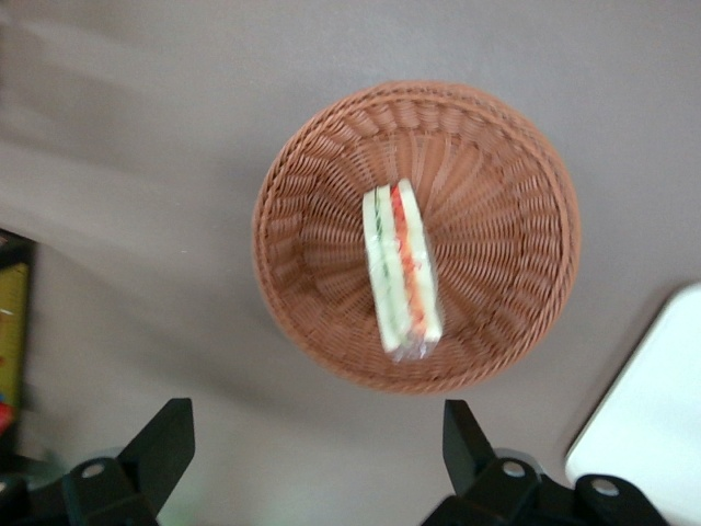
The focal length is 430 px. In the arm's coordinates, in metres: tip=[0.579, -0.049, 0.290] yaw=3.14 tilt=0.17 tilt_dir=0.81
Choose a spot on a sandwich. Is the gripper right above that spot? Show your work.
Sandwich: at (402, 266)
Where the gripper would land: (367, 258)
Error right in the picture ≈ 0.031 m
Error up in the picture ≈ -0.003 m
Picture right, in the arm's axes = (cos(yaw), sin(yaw)) = (cos(3.14), sin(3.14)) = (-1.000, 0.002)
Picture up, in the arm's axes = (-sin(yaw), cos(yaw)) = (-0.002, -1.000)
Move = error right · picture right + error up · picture up = 0.031 · (-1.000, 0.002) + (-0.003) · (-0.002, -1.000) = (-0.031, 0.003) m
New position = tip + move = (0.579, -0.049) + (-0.031, 0.003) = (0.548, -0.046) m
Distance to move = √((-0.031)² + 0.003²) = 0.031 m
Lined up (within 0.02 m)? 0.031 ≥ 0.02, so no
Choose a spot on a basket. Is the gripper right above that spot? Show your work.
Basket: at (319, 318)
Where the gripper would land: (367, 258)
Error right in the picture ≈ -0.055 m
Error up in the picture ≈ -0.081 m
Picture right, in the arm's axes = (cos(yaw), sin(yaw)) = (cos(3.14), sin(3.14)) = (-1.000, 0.002)
Picture up, in the arm's axes = (-sin(yaw), cos(yaw)) = (-0.002, -1.000)
Move = error right · picture right + error up · picture up = -0.055 · (-1.000, 0.002) + (-0.081) · (-0.002, -1.000) = (0.055, 0.081) m
New position = tip + move = (0.579, -0.049) + (0.055, 0.081) = (0.634, 0.032) m
Distance to move = √(0.055² + 0.081²) = 0.098 m
Lined up (within 0.02 m)? 0.098 ≥ 0.02, so no
